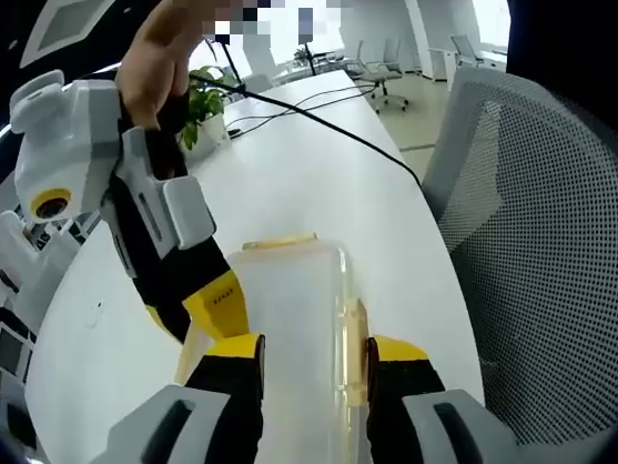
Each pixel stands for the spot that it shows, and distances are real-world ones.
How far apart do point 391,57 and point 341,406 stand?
314.4 cm

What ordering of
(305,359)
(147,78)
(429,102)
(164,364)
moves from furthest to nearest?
(429,102)
(164,364)
(305,359)
(147,78)

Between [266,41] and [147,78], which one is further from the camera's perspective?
[266,41]

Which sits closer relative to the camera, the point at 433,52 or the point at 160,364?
the point at 160,364

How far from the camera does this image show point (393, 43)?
2.037 meters

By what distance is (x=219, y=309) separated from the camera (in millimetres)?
103

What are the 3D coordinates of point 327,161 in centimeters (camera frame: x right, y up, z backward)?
(3.3, 12.5, -40.3)

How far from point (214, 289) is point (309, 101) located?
0.875m

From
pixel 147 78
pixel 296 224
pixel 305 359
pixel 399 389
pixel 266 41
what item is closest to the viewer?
pixel 399 389

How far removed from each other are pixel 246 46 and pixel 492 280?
19.062 feet

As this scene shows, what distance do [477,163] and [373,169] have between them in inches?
6.84

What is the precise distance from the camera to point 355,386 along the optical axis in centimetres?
9.6

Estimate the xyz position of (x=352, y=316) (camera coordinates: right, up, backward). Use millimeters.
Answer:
(23, -46, -121)

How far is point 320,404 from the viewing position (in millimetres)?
144

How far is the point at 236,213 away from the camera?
1.204ft

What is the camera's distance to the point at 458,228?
0.245 meters

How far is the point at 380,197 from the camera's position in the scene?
294 mm

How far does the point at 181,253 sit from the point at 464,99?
27.6 centimetres

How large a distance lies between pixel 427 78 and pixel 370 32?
1404 mm

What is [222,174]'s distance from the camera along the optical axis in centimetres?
51.3

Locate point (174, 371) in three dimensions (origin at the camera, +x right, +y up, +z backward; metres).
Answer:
(-0.147, -0.151, -0.192)

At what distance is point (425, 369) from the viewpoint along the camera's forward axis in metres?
0.068
